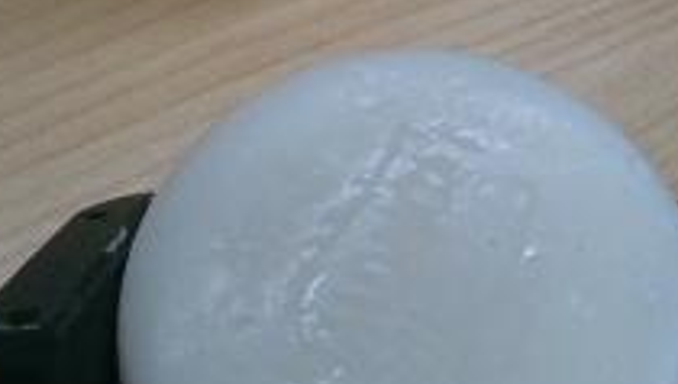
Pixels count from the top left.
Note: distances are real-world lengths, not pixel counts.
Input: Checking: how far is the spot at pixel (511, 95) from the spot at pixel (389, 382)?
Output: 35 millimetres.
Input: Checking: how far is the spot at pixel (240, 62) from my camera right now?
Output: 142 millimetres.
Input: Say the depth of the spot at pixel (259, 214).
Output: 75 millimetres.
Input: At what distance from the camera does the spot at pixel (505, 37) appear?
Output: 149 millimetres.
